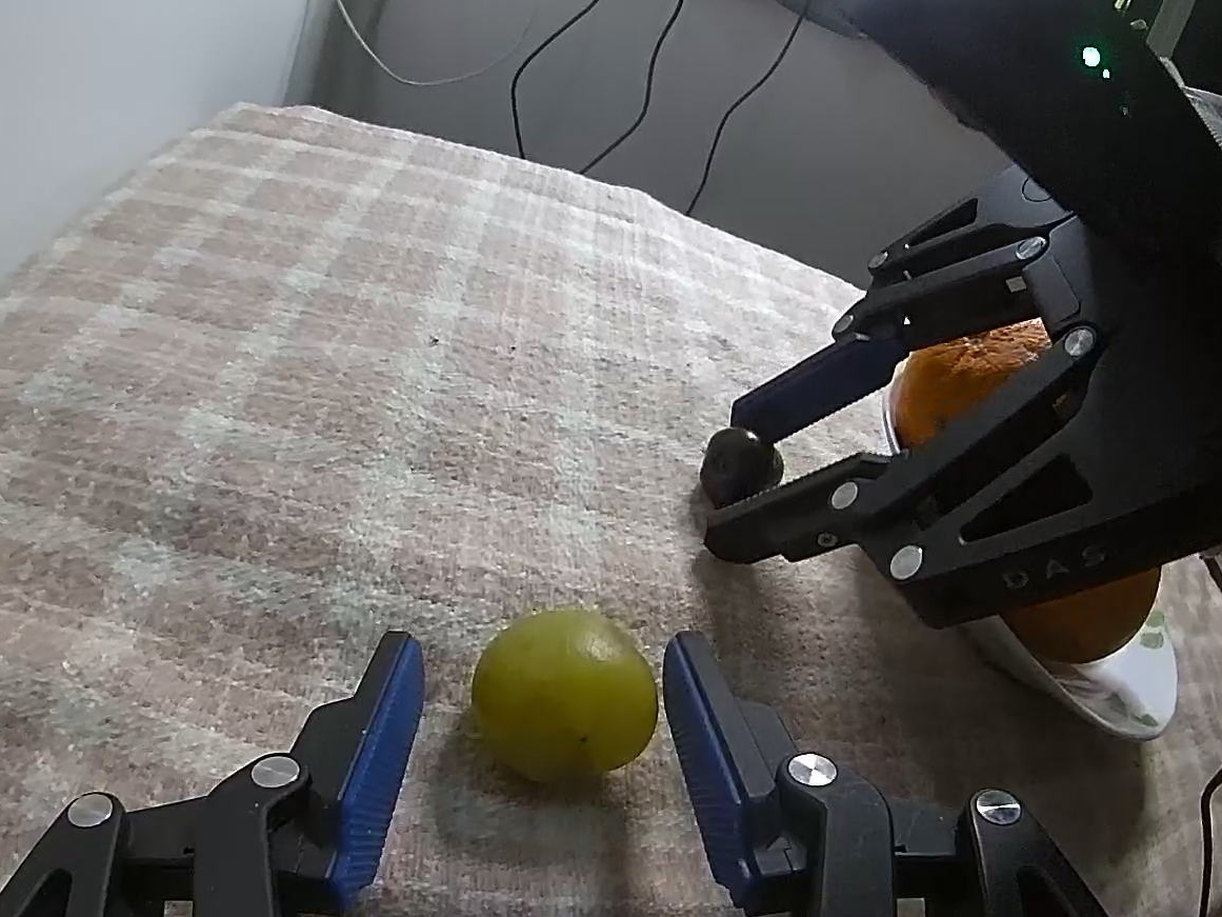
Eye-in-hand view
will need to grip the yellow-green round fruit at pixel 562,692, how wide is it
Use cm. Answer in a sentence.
The true width of the yellow-green round fruit at pixel 562,692 is 3.2 cm.
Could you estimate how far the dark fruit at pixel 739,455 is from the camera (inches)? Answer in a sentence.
The z-distance from the camera to the dark fruit at pixel 739,455 is 7.1 in.
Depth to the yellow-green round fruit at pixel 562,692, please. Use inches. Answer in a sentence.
The yellow-green round fruit at pixel 562,692 is at a depth of 4.1 in.
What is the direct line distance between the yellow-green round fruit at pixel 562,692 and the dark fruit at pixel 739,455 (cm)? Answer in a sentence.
A string stretched from the yellow-green round fruit at pixel 562,692 to the dark fruit at pixel 739,455 would measure 10.2 cm.
